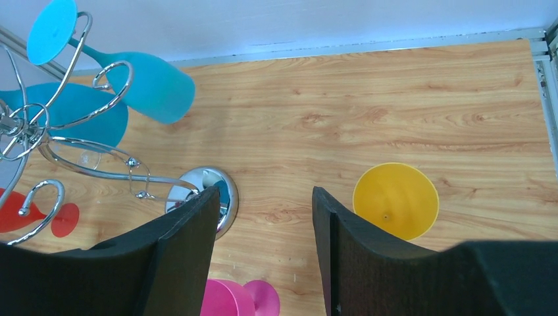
Q1. Say how much deeper the point at (215, 57) sits than the point at (493, 32). (Unit: meters)
A1. About 0.171 meters.

Q2. depth from camera for the point at (192, 295)
(Unit: meters)
A2. I'd say 0.101 meters.

Q3. Could you estimate how far the point at (435, 137) is from the camera, in meters?
A3. Close to 0.460 meters.

Q4. I want the one farther from the camera, the point at (329, 183) or the point at (115, 203).
A4. The point at (115, 203), I'd say.

Q5. Checking: how far is the point at (141, 153) from my camera right now, in meters?
A5. Its depth is about 0.629 meters.

